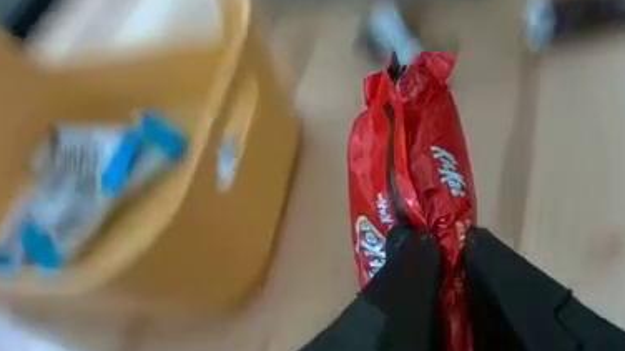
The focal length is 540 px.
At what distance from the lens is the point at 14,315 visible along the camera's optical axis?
0.999 ft

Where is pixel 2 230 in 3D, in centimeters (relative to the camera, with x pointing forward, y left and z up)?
(32.9, 16.9, -3.0)

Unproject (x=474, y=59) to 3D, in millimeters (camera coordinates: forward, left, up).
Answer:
(267, -83, 60)

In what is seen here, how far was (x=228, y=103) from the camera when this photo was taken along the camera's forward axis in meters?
0.21

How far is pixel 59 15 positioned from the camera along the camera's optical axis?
18.64 inches

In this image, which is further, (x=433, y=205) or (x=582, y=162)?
(x=582, y=162)

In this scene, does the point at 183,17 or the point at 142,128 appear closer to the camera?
the point at 142,128

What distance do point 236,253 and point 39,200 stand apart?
0.507 feet

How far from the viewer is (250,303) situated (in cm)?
24.7

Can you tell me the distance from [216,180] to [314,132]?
0.302ft

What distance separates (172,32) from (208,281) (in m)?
0.23

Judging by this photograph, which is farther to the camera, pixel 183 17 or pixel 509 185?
pixel 183 17

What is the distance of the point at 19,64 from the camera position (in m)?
0.33

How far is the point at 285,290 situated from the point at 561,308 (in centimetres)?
18.4

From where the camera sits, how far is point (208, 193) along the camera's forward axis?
201 millimetres

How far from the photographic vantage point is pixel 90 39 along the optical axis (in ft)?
1.41

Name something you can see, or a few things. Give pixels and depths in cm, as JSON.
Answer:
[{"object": "red candy", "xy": [416, 160], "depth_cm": 10.8}]

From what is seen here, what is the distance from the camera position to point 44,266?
0.29 m
